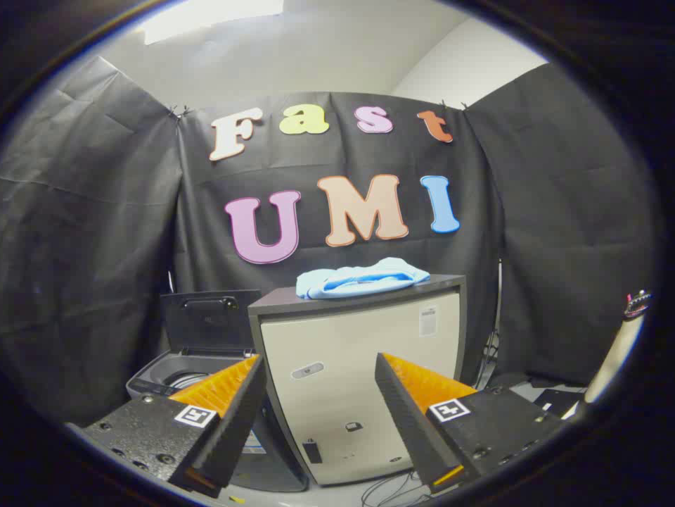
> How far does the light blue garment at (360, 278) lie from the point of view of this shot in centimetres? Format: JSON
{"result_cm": 38.6}
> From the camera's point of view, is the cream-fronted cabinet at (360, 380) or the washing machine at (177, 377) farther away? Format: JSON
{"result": "washing machine"}
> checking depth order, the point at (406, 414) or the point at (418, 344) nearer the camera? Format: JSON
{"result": "point at (406, 414)"}
